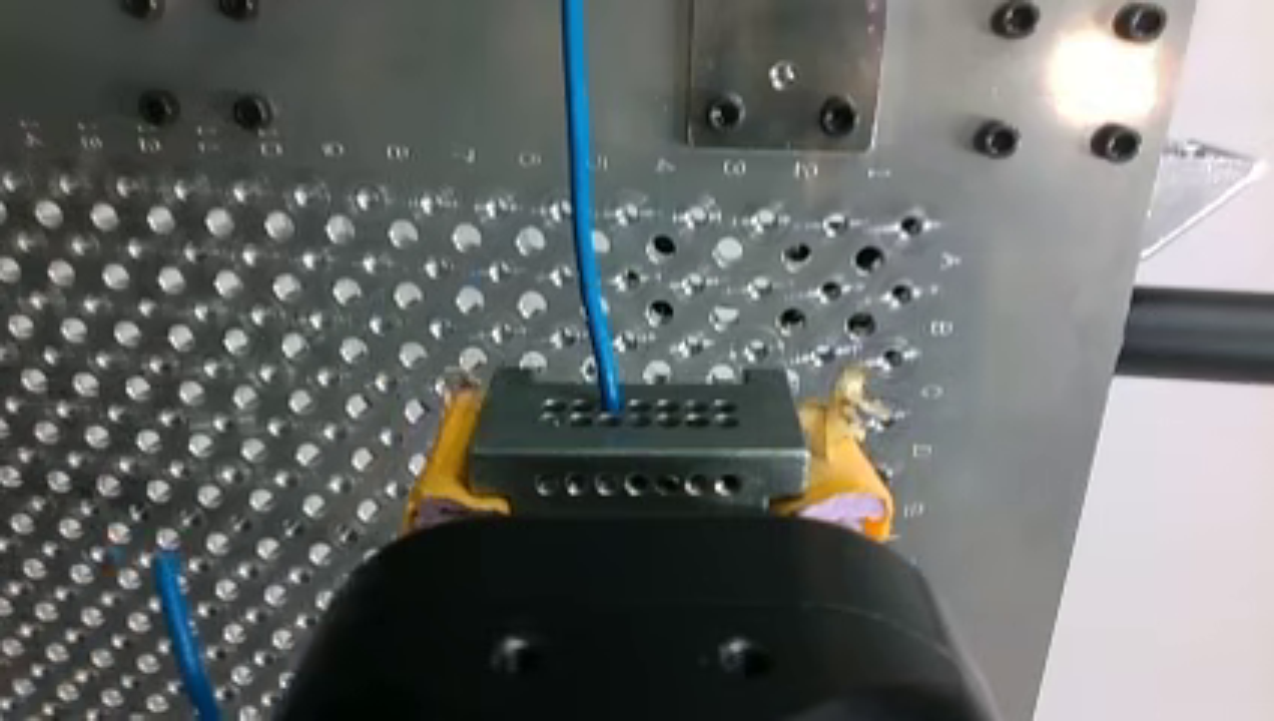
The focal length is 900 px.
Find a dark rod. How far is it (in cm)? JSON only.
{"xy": [1200, 331], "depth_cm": 28.3}
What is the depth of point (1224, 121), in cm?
26.9
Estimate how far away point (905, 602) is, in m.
0.080
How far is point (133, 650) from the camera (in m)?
0.360
